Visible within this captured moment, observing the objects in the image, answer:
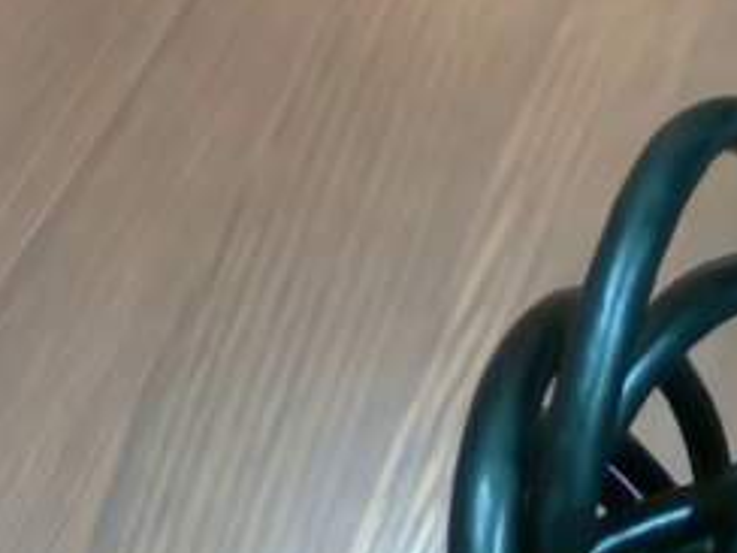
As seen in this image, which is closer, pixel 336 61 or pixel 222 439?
pixel 222 439

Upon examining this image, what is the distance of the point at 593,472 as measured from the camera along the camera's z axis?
85 mm

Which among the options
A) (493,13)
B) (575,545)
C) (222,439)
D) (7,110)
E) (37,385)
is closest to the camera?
(575,545)

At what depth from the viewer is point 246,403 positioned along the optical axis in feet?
1.423

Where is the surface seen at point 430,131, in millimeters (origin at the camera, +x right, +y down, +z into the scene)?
(32, -70, 487)

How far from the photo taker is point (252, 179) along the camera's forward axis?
497 millimetres

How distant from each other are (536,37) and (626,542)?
43.7 cm

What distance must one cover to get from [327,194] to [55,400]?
154 millimetres

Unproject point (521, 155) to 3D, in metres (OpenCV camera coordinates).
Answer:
(0.074, -0.057, 0.468)

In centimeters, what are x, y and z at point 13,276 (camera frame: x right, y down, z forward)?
(-16.7, 0.1, 50.1)

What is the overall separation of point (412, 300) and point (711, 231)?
0.136m

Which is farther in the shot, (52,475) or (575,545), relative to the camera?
(52,475)

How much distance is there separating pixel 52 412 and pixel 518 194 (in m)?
0.231

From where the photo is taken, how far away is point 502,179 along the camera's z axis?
46.3 centimetres

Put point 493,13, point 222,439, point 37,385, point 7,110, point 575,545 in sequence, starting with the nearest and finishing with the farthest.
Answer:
1. point 575,545
2. point 222,439
3. point 37,385
4. point 493,13
5. point 7,110

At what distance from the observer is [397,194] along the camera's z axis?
473 millimetres

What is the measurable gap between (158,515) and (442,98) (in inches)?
9.38

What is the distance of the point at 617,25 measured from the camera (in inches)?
19.48

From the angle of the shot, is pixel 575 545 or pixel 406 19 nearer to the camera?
pixel 575 545

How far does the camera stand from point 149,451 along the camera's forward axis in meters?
0.433

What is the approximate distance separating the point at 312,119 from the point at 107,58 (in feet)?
0.425

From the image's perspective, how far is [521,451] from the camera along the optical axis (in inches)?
3.42

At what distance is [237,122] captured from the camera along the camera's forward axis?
519 mm
